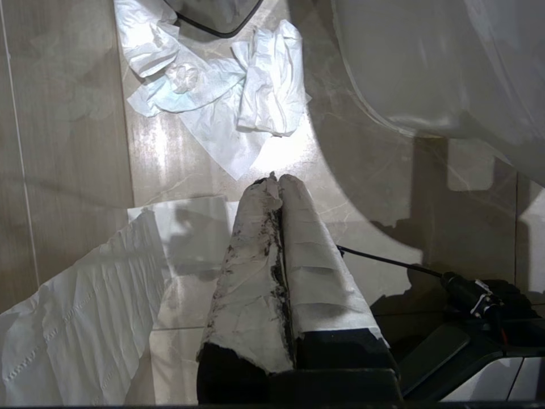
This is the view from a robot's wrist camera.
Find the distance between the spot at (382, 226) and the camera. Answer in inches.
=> 24.5 inches
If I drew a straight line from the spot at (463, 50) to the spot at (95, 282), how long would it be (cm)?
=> 32.3 centimetres
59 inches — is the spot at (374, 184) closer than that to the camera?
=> yes
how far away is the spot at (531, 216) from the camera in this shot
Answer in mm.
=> 645 millimetres
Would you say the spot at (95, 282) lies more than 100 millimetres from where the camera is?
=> yes
